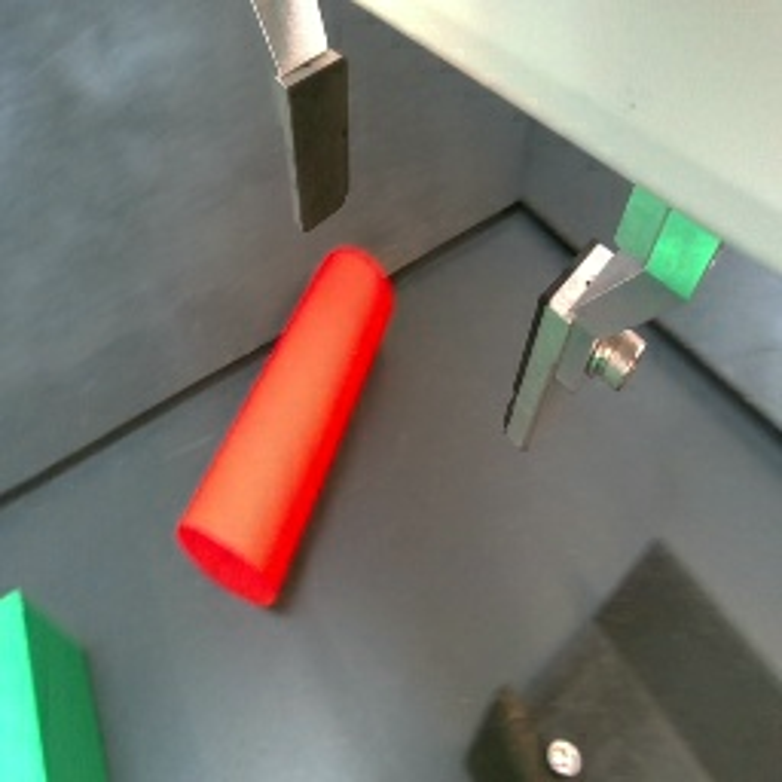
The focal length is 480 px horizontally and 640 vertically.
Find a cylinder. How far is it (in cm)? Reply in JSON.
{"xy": [245, 523], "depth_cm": 20.3}
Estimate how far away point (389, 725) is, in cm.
20.5
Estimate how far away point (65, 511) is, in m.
0.26
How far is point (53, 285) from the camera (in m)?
0.26
